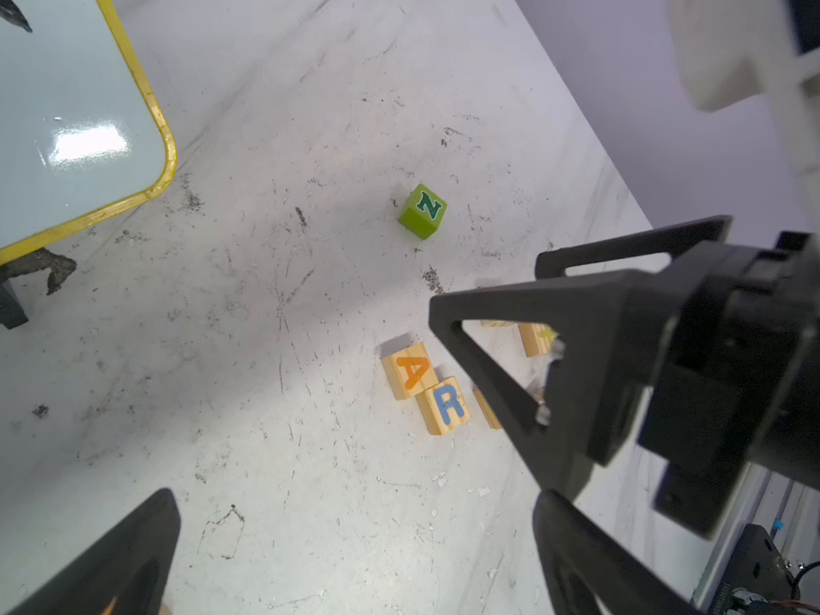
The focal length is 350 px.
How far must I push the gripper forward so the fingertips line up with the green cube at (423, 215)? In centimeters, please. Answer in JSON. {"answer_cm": 22.3}
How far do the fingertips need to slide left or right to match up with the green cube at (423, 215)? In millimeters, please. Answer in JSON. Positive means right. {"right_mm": 50}
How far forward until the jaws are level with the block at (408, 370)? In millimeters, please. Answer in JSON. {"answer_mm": 139}
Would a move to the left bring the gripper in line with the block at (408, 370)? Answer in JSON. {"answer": false}
